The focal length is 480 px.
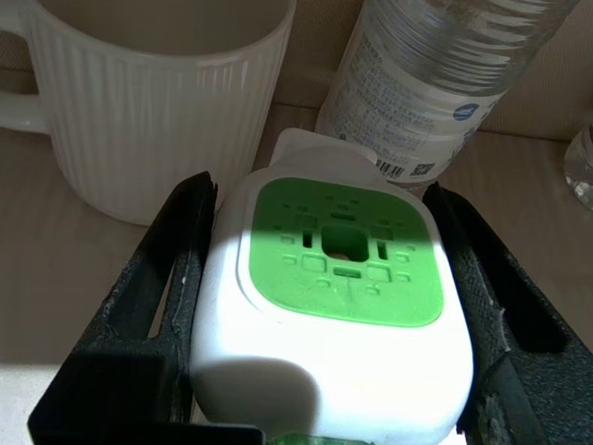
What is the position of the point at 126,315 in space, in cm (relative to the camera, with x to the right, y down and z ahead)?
(-2.8, 1.5, 7.8)

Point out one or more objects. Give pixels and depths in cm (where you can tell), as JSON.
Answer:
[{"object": "water bottle", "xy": [433, 56]}, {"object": "ribbed mug", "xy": [149, 78], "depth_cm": 14.8}]

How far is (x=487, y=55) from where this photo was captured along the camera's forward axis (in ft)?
0.563

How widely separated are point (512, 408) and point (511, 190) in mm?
248

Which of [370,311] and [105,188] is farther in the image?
[105,188]

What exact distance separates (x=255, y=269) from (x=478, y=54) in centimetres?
13.4

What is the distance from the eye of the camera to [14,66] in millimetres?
244

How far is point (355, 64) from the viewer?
204 millimetres

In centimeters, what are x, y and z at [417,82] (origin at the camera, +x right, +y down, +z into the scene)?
(4.6, -5.3, 18.5)

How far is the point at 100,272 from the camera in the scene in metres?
0.196

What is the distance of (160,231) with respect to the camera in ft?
0.307

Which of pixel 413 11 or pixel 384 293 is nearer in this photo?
pixel 384 293

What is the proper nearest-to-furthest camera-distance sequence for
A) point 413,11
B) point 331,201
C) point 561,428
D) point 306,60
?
point 561,428 → point 331,201 → point 413,11 → point 306,60

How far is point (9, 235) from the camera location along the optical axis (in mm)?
196

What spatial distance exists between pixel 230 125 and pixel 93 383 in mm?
128

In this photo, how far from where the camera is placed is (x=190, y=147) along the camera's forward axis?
0.178 m

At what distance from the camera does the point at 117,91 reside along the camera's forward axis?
15.2 cm

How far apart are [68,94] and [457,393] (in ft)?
0.490
